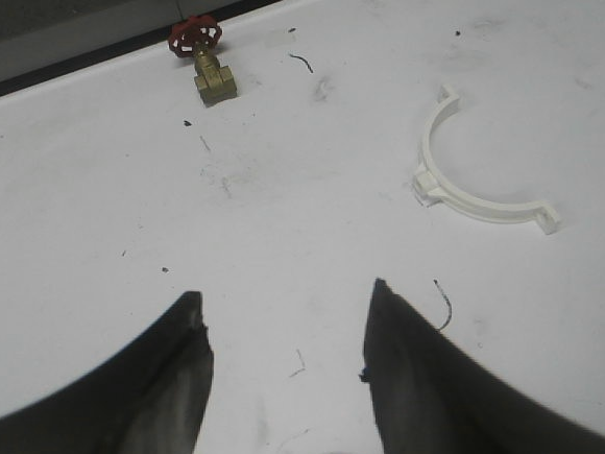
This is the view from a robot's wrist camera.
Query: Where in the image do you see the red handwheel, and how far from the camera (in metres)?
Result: 188,32, 0.457 metres
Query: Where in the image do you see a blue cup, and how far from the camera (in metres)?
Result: I can't see the blue cup here.
